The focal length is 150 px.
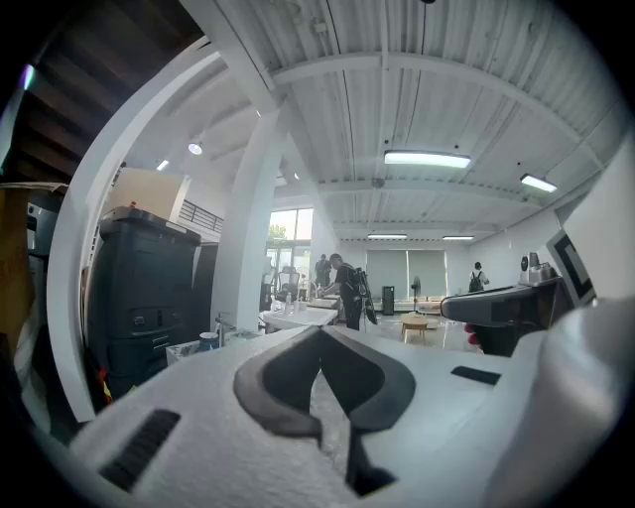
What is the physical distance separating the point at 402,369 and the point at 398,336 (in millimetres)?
3561

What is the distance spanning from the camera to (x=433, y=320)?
10.687ft

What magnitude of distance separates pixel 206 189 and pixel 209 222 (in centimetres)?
124.2

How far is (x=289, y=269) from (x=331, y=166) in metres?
2.54

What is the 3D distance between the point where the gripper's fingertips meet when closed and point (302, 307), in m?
1.57

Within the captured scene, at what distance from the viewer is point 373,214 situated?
3625mm

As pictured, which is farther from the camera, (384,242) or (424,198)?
(384,242)

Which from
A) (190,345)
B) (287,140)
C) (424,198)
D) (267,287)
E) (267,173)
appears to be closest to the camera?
(190,345)

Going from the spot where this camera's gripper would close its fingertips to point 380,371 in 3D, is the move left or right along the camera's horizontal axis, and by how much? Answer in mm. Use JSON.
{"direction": "right", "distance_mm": 20}

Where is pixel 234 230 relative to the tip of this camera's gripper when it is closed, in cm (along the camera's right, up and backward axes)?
(-52.5, 19.3, -75.2)

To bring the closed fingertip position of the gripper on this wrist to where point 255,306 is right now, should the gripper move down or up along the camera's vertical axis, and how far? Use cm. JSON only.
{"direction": "down", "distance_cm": 29.2}

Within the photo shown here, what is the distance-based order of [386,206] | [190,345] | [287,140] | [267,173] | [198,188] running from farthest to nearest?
[198,188] → [386,206] → [287,140] → [267,173] → [190,345]

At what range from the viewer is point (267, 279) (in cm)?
217.9

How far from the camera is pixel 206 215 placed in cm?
480.1

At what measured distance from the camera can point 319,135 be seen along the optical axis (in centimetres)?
166.3

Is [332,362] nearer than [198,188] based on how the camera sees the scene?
Yes

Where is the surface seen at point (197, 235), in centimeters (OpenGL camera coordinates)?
(-70.0, 10.2, -73.9)

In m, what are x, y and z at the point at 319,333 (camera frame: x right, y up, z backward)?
(0.002, -0.057, -0.098)

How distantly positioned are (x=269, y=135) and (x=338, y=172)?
5.206 feet

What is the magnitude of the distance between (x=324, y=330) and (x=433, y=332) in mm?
3892

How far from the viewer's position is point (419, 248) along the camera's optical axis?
5.19m

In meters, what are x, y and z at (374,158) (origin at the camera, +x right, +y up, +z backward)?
(0.853, 1.418, -1.939)

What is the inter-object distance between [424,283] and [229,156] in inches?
320.51

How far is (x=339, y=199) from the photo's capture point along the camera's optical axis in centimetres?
317.8

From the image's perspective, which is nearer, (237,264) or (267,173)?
(237,264)

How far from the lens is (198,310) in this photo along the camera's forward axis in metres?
0.95

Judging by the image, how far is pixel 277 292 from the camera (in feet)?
10.43
